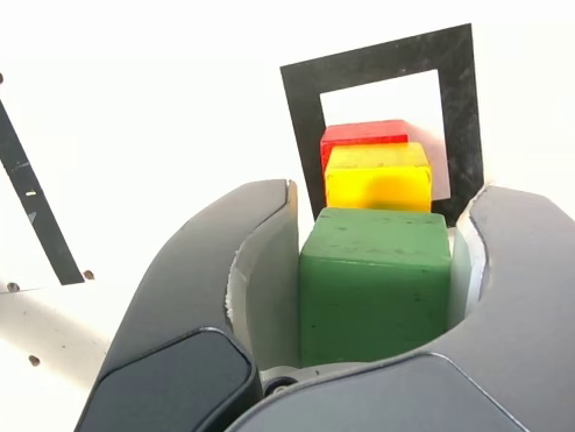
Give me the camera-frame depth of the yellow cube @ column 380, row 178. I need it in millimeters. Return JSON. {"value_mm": 177}
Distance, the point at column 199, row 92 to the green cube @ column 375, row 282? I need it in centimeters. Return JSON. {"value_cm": 18.2}
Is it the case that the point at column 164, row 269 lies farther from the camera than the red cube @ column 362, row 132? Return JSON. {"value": false}
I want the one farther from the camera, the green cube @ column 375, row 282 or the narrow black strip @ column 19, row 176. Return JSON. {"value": "narrow black strip"}
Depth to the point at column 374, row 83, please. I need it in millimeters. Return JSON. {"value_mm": 239}
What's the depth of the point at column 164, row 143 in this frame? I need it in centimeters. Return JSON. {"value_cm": 27.1}
